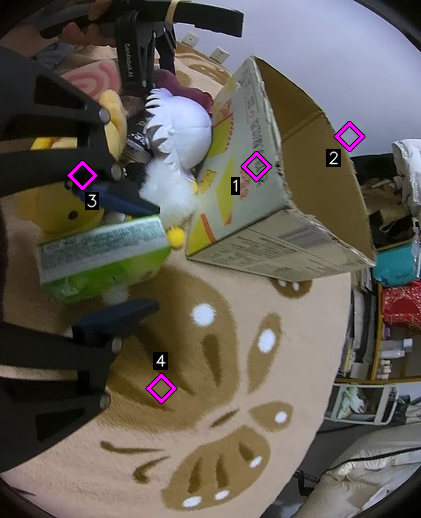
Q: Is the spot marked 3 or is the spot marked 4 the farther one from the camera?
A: The spot marked 4
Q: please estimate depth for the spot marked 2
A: 795 mm
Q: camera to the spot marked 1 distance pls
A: 101 mm
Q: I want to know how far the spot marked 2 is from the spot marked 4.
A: 1394 mm
